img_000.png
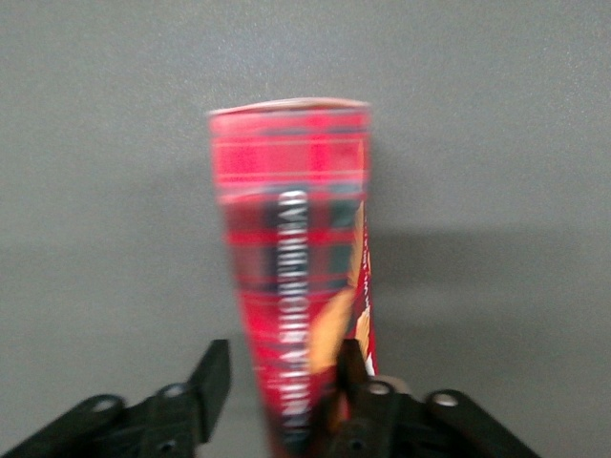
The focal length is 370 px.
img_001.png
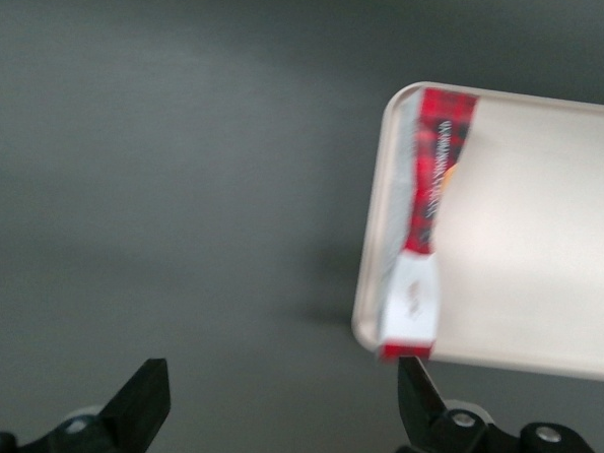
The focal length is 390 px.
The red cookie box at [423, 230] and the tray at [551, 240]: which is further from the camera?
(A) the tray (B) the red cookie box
A
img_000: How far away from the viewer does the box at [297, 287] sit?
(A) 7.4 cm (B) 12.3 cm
B
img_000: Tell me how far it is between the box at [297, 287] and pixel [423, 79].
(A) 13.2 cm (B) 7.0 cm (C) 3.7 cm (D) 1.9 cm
A
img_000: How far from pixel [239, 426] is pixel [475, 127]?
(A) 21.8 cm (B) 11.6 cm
A
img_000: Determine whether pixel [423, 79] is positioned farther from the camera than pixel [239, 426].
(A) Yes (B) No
B
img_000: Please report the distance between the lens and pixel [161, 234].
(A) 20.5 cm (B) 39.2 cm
A
